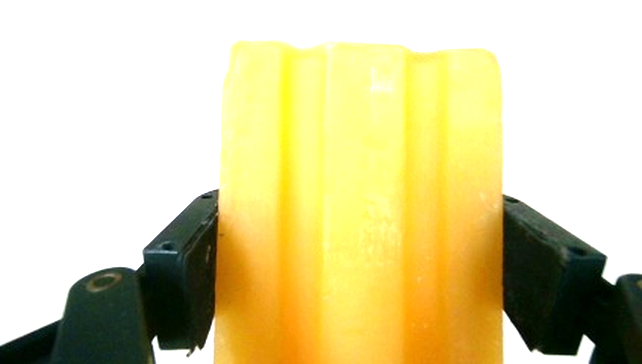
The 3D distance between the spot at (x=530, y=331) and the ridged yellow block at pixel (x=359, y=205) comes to 4.5 centimeters.
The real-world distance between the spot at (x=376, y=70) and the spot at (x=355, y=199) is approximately 3.0 centimeters.
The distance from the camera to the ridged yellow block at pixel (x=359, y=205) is 7.3 centimeters.
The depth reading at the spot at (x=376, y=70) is 7.5 centimeters.
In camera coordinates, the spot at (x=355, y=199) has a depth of 7.3 centimeters.
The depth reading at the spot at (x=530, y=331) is 7.0 centimeters.
